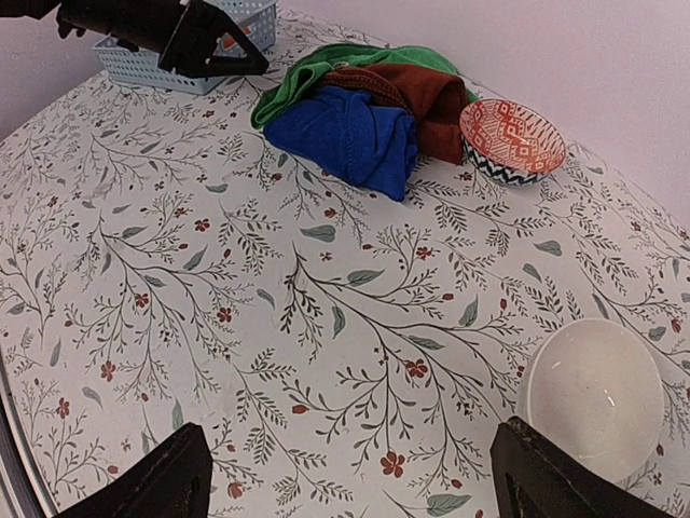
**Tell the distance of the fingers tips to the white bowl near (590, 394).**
approx. 24.0 cm

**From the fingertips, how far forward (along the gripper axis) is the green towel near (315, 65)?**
approx. 34.2 cm

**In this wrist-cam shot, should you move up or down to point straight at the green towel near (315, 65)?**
up

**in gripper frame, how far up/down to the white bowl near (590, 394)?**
down: 10.8 cm

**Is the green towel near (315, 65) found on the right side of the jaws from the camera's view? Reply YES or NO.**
NO

